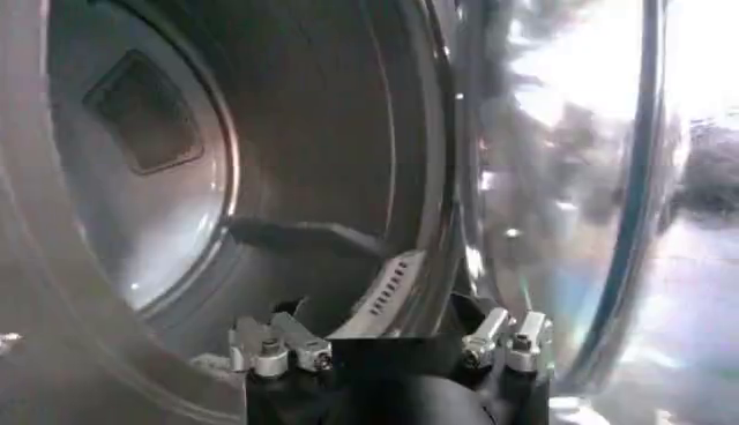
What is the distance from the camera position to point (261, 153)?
88.4cm

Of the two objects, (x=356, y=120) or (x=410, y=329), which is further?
(x=356, y=120)

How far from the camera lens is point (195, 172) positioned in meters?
0.884

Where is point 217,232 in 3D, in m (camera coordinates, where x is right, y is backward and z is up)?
(-0.354, -0.899, -0.048)

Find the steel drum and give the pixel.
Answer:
(151, 174)

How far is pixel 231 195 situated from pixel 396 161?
44.7 centimetres

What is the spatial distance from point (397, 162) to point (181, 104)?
20.72 inches

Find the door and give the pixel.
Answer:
[566, 174]

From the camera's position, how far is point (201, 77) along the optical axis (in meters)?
0.854

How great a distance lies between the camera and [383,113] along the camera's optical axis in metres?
0.677

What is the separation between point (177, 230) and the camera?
865 millimetres

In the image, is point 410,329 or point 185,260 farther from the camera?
point 185,260

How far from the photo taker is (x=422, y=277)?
0.458 m

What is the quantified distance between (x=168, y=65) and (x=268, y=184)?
12.93 inches

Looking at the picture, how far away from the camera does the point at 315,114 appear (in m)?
0.768

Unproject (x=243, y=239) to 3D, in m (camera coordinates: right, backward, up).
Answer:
(-0.284, -0.872, -0.062)

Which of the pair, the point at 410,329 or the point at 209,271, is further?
the point at 209,271

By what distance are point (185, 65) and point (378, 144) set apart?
487 millimetres

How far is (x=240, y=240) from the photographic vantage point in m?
0.877
